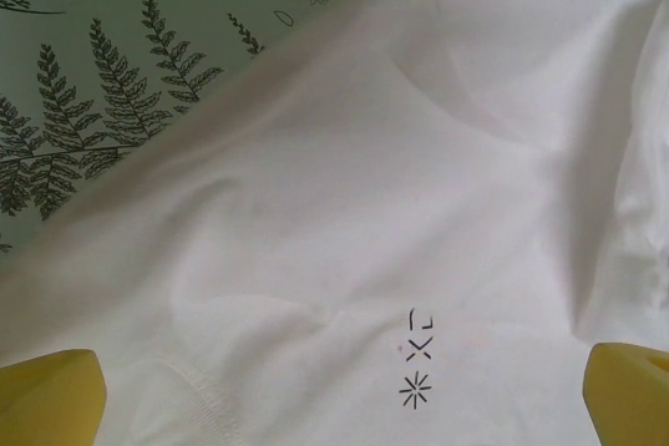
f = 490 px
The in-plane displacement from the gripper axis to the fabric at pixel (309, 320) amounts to 12 mm left and 61 mm down.
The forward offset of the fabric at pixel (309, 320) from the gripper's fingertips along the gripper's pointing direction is 84 mm.
